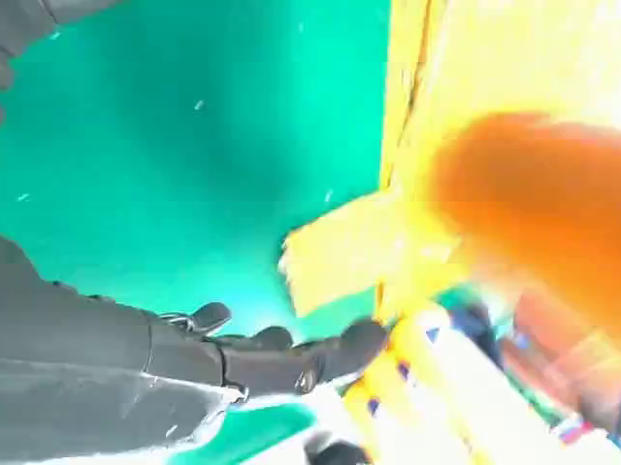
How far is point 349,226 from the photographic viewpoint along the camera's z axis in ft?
1.27

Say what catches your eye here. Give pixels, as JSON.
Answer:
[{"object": "blurred orange bottle", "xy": [566, 213]}]

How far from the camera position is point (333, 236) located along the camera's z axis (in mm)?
387

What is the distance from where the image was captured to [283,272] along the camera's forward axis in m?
0.39

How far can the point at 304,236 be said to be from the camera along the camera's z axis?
36.7 cm

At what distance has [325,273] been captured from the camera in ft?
1.37

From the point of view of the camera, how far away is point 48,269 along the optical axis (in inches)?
10.49

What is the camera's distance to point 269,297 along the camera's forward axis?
40.2 centimetres
